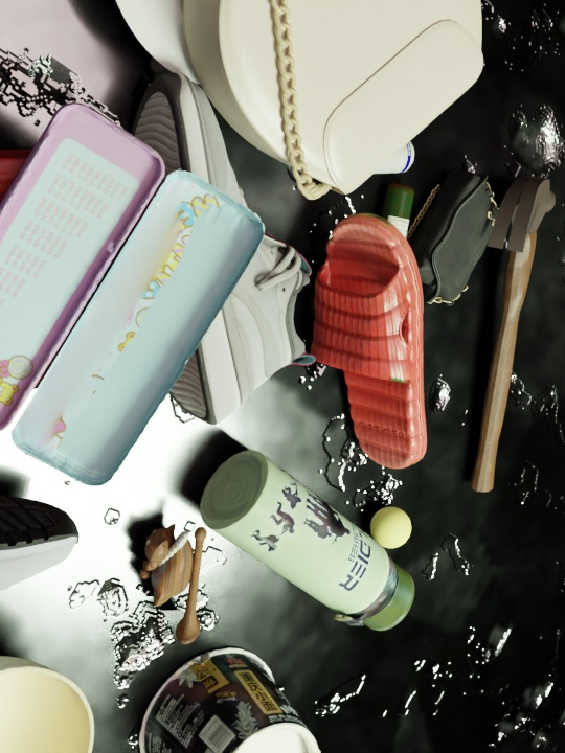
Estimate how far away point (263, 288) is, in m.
0.688
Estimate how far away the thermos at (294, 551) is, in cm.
86.3
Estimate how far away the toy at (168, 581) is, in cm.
79.9
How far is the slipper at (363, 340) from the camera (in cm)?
82.7
